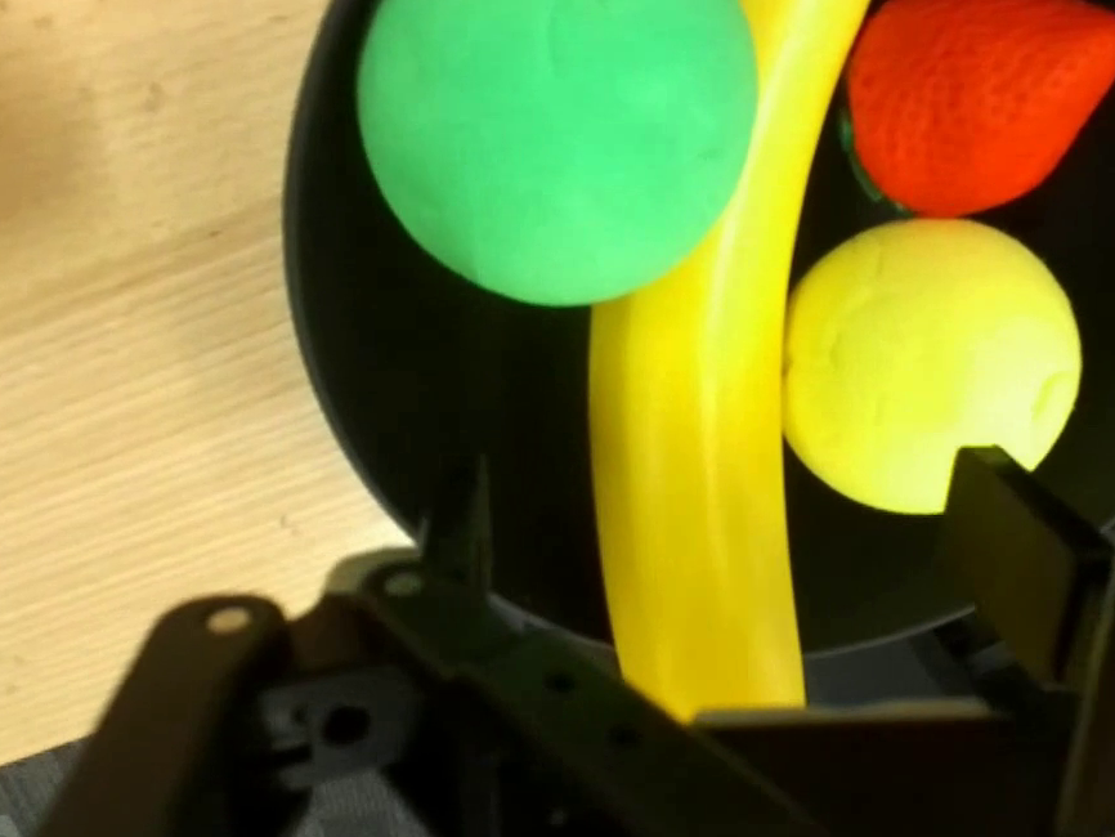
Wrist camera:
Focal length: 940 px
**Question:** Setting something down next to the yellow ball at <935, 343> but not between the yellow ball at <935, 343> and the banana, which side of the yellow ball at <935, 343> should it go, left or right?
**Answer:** Right.

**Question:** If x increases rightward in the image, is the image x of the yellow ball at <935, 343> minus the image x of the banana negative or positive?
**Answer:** Positive.

